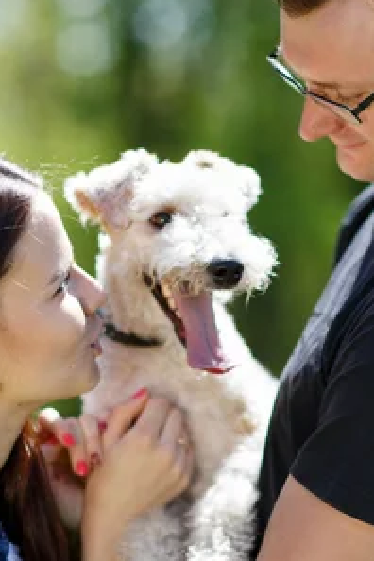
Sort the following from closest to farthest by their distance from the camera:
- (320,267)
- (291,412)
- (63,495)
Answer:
1. (291,412)
2. (63,495)
3. (320,267)

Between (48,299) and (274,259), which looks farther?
(274,259)

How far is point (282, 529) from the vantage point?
2.29 metres

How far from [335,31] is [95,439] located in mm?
994

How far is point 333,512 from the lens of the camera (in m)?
2.21

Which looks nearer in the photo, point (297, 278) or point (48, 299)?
point (48, 299)

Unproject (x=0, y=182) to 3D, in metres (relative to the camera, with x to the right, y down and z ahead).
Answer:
(-0.34, -0.18, 2.51)

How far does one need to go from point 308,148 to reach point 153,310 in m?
21.9

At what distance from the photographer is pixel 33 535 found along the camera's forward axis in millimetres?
2659

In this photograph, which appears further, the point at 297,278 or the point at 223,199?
the point at 297,278

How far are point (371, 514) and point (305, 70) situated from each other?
835 millimetres

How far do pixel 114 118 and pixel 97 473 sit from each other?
2471cm

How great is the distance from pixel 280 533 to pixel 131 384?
3.13 feet

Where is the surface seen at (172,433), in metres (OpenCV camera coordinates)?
(-0.03, 0.33, 2.85)

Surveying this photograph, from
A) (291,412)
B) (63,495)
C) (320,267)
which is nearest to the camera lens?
(291,412)

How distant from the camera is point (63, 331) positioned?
254 centimetres

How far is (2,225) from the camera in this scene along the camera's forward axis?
97.0 inches

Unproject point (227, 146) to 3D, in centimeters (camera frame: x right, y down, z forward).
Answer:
(79, -259, 2624)

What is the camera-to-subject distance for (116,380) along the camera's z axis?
320 cm

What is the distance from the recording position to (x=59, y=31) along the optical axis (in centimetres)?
2681

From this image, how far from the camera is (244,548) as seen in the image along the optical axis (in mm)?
2870

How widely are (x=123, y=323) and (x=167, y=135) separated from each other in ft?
80.3

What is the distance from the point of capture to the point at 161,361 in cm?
319
